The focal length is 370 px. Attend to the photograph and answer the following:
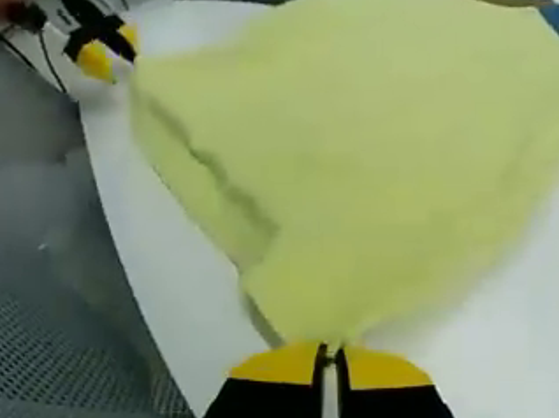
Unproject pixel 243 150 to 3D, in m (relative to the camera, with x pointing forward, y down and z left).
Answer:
(0.235, -0.037, 0.023)

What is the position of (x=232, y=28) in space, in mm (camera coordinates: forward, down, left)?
(399, -209, 59)

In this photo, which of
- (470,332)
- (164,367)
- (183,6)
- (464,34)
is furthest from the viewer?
(183,6)

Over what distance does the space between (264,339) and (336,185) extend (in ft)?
0.299

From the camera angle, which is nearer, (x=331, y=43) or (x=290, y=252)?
(x=290, y=252)

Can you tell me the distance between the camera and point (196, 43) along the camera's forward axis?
39.7 cm

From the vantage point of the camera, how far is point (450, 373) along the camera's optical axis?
0.132m

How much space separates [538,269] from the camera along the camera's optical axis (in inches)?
5.76

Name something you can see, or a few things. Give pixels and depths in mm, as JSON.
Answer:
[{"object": "garment", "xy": [371, 158], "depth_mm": 209}]

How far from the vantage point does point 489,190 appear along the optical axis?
17.6 centimetres

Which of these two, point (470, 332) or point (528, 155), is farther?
point (528, 155)

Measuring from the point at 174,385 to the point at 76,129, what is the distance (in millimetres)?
303

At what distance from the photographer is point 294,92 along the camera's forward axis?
10.51 inches

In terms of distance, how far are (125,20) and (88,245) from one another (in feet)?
1.691

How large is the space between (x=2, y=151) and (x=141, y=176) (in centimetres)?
11.0

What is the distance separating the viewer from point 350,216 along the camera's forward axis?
18.7 cm

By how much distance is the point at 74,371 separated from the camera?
13.4cm

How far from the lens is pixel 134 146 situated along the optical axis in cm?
29.5
